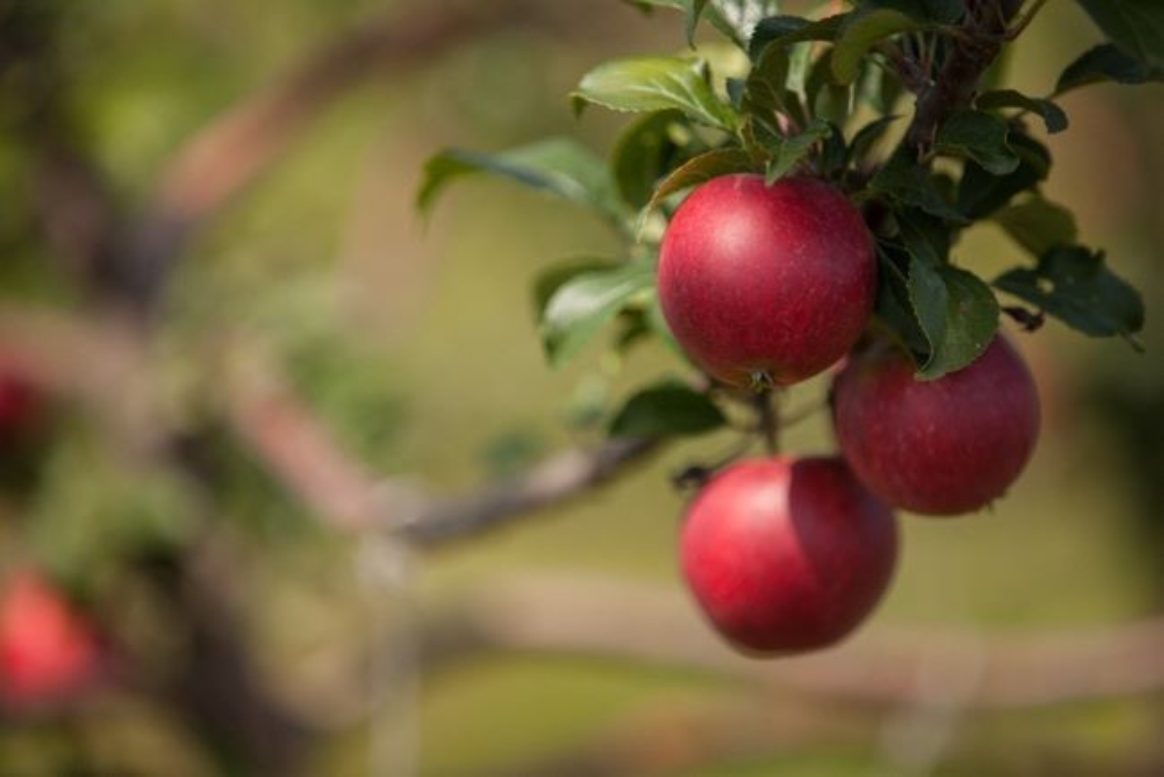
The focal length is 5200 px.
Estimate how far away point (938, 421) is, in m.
1.646
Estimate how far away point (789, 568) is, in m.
1.708
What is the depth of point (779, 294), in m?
1.595
